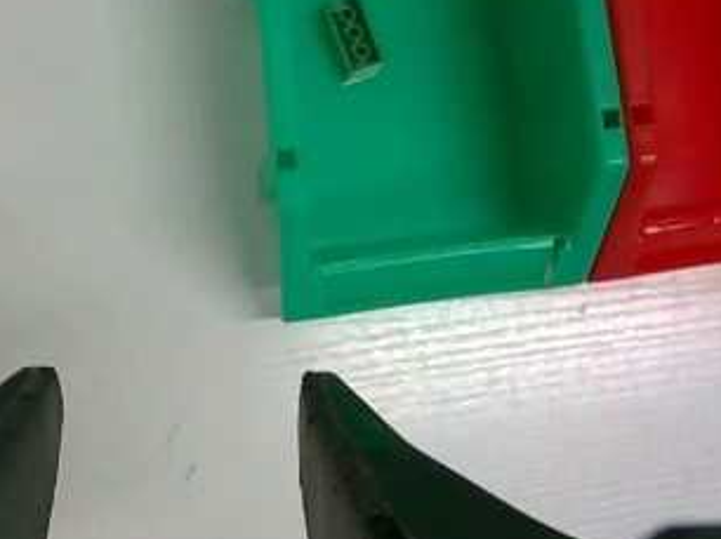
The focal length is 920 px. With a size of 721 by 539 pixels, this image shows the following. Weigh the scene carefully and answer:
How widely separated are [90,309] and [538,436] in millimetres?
194

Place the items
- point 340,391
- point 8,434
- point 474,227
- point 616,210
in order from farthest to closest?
1. point 474,227
2. point 616,210
3. point 340,391
4. point 8,434

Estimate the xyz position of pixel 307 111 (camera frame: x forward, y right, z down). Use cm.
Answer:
(38.7, -2.3, -6.6)

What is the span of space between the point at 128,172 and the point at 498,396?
18.0 cm

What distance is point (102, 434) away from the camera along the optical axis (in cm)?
36.7

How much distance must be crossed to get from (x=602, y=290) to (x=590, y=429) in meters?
0.059

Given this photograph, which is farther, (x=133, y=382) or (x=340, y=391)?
(x=133, y=382)

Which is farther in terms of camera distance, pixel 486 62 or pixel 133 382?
pixel 486 62

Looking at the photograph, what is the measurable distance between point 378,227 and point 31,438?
0.910 feet

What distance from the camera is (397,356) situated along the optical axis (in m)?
0.391

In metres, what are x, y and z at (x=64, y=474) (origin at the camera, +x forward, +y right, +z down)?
(0.363, -0.121, 0.084)

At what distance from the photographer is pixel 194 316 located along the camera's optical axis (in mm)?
377

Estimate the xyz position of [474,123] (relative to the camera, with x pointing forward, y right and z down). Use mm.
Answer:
(399, 46, -61)

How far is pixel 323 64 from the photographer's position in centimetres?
38.9

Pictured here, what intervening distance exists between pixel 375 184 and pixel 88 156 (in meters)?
0.120

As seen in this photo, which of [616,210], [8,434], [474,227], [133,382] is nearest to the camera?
[8,434]

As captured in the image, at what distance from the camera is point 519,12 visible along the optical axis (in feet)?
1.242

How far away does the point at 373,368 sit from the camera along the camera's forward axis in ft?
1.276

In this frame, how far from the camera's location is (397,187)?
0.393 meters

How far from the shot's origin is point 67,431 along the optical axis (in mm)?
365

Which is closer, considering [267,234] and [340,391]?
[340,391]

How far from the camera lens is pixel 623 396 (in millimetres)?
407

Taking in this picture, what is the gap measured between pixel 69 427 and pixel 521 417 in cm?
18.8
